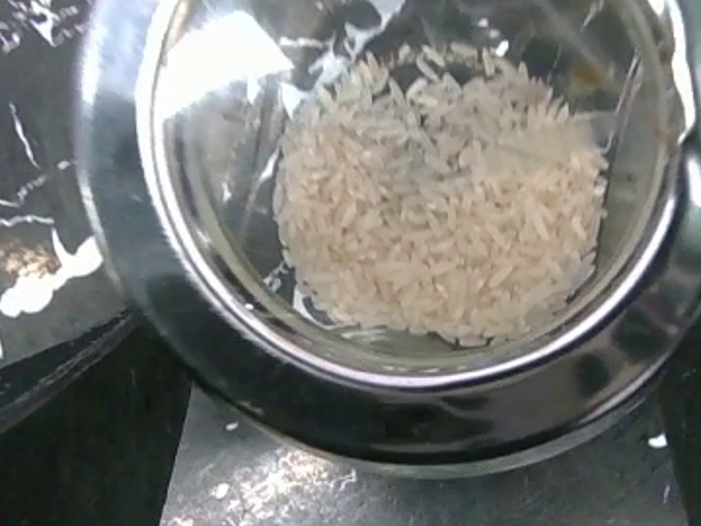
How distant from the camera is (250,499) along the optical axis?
0.186 m

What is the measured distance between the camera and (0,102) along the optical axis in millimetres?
188

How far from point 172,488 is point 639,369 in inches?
4.76

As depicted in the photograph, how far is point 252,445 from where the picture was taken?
185 millimetres

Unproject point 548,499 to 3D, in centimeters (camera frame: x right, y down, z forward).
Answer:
(4.6, 5.5, 17.7)

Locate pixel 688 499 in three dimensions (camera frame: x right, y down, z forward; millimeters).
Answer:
(56, 39, 124)

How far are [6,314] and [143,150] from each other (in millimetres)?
103

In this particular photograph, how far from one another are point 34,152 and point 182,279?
98 millimetres

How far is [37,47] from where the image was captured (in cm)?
18.6

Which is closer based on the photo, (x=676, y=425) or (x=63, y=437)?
(x=63, y=437)

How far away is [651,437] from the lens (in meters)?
0.173

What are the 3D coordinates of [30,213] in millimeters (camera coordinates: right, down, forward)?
(-75, -12, 188)

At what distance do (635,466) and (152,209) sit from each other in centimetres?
12.6

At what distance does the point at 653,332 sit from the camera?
107 mm

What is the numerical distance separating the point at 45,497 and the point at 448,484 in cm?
10.4

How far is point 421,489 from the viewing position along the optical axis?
18.0 cm

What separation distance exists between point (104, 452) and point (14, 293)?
0.092 meters

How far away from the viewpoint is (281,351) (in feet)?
0.357

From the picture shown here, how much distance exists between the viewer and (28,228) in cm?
18.9
